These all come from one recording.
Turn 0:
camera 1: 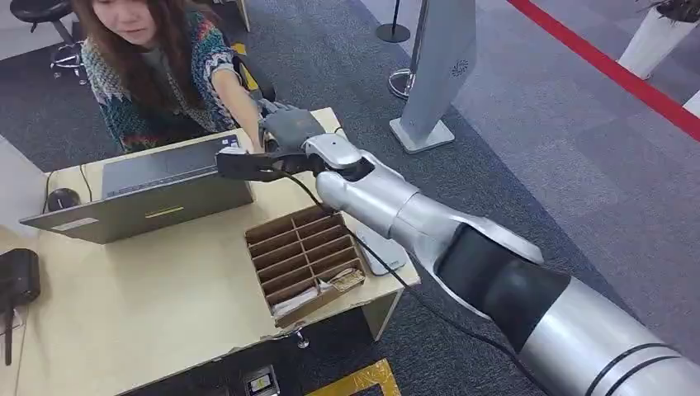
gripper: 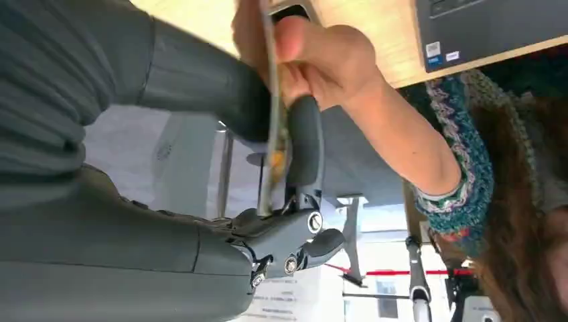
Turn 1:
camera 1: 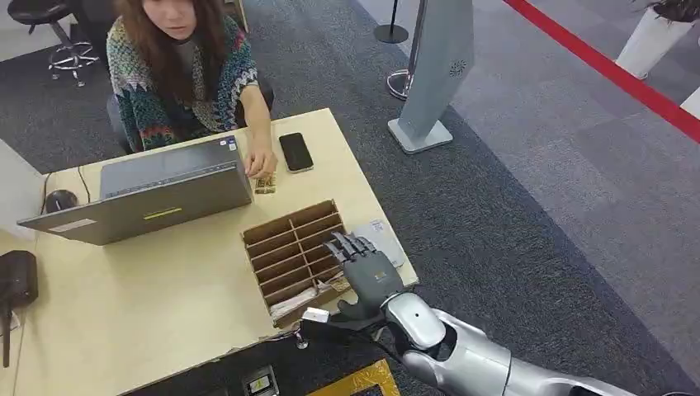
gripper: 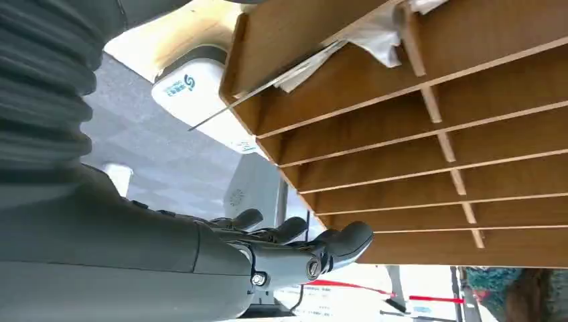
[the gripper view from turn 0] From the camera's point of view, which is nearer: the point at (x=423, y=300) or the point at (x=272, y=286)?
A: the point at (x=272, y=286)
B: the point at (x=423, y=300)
B
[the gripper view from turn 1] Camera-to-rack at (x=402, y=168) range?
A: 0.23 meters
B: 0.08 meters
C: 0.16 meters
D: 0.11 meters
C
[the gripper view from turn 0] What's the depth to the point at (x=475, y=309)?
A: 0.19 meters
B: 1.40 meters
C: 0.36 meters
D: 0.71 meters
B
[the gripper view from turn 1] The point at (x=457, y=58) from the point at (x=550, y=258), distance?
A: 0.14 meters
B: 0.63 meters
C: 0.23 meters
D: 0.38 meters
A
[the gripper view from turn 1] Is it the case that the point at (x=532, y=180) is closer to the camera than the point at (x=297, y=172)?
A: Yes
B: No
A
